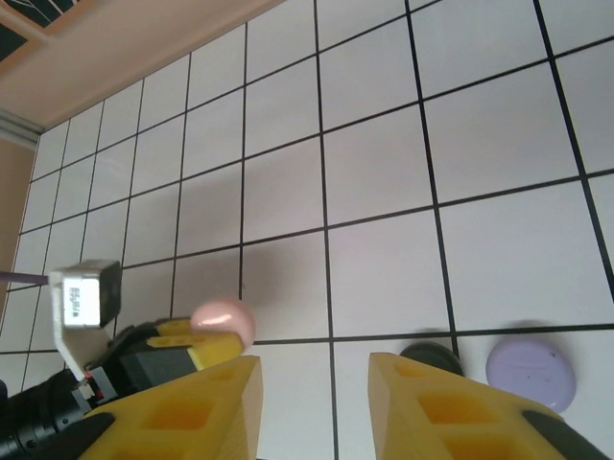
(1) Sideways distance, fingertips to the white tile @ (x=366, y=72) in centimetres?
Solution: Right by 5.5 centimetres.
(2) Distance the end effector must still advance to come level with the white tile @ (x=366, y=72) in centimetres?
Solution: 33.7 centimetres.
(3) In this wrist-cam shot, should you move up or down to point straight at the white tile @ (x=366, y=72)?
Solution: Up.
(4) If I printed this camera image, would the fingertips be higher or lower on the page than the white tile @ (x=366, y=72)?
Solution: Lower.
